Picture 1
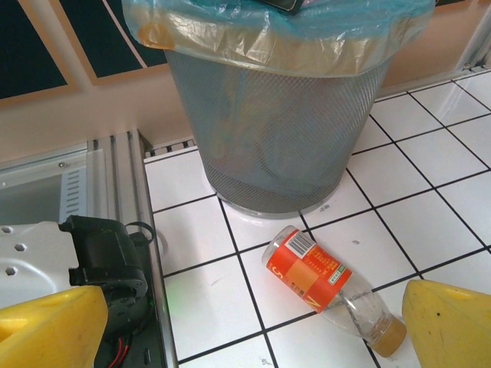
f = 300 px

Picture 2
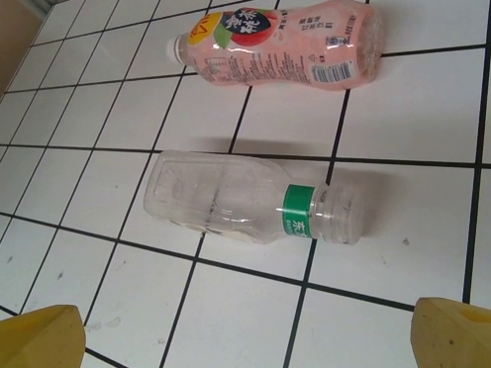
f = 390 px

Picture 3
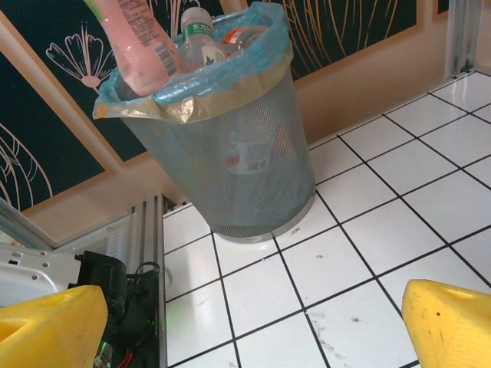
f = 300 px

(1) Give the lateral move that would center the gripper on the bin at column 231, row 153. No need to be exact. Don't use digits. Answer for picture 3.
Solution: Left by twenty millimetres.
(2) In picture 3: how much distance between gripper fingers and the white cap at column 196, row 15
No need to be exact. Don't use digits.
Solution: Three hundred sixteen millimetres.
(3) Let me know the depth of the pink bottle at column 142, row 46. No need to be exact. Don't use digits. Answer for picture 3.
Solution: Three hundred one millimetres.
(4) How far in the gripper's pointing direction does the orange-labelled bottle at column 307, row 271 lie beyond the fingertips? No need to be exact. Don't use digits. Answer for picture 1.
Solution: One hundred seventy-five millimetres.
